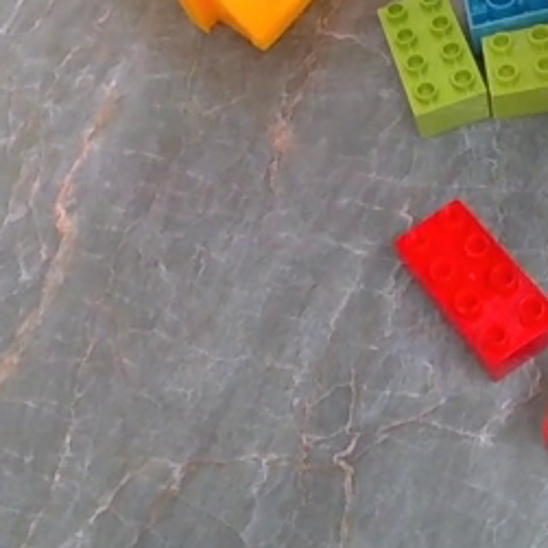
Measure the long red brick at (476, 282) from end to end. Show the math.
True span ≈ 6.5 cm
Endpoints: (426, 218), (531, 352)
Span in the image = √((531 − 426)² + (352 − 218)²) = 170 px
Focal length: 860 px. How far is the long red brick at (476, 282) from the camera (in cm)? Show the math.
Depth = focal length × true span ÷ span in the image = 860 × 6.5 ÷ 170 = 32.9 cm
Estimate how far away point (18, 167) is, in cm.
44.0
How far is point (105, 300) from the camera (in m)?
0.39
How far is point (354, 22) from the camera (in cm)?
41.8
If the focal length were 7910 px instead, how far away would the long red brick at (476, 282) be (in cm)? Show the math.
Depth = focal length × true span ÷ span in the image = 7910 × 6.5 ÷ 170 = 302.4 cm
